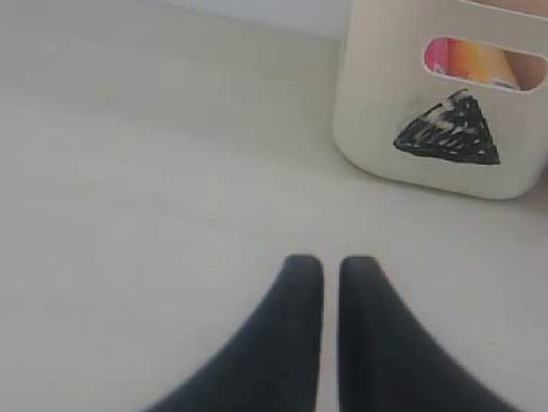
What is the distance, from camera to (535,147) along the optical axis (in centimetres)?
45.4

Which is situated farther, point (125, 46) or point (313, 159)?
point (125, 46)

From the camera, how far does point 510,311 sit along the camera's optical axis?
15.83 inches

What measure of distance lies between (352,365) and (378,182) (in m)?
0.399

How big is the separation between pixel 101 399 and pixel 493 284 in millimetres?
230

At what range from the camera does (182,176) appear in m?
0.453

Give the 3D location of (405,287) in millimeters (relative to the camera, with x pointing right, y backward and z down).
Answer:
(76, -403, 47)

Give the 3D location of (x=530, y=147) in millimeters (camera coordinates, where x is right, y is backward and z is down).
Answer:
(171, -453, -39)

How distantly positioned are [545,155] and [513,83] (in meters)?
0.061

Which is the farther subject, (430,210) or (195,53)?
(195,53)

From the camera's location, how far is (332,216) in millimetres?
445

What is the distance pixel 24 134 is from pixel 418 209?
25.9 cm

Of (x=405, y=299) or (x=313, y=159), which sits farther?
(x=313, y=159)

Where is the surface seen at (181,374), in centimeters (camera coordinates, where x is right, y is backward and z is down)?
(-4.2, -33.6, 7.6)

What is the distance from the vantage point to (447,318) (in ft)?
1.276

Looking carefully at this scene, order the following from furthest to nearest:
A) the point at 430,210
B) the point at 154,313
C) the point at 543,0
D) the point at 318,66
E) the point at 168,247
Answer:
the point at 318,66
the point at 543,0
the point at 430,210
the point at 168,247
the point at 154,313

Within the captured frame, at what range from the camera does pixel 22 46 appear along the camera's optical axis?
0.552 meters

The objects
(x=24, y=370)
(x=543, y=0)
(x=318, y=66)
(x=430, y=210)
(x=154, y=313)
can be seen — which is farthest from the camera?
(x=318, y=66)

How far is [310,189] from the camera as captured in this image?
464 mm

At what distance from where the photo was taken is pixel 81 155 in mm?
454

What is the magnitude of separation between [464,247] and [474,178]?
0.182ft

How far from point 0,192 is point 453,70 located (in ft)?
0.958

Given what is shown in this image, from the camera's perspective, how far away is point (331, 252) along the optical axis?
0.418 meters
